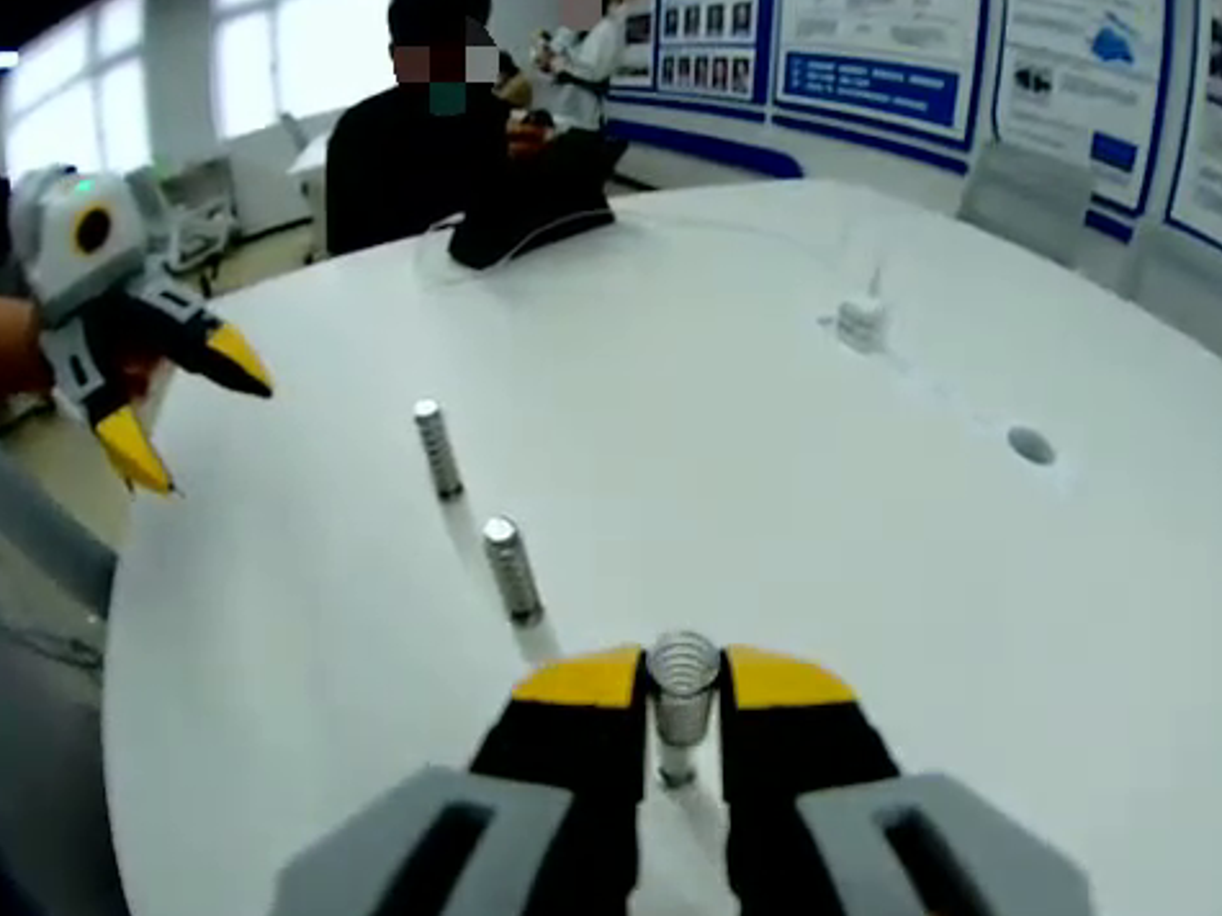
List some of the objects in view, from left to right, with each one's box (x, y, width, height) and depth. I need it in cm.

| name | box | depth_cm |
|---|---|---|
| white power adapter | [836, 268, 52, 87] | 41.2 |
| gray chair | [957, 142, 136, 126] | 144.2 |

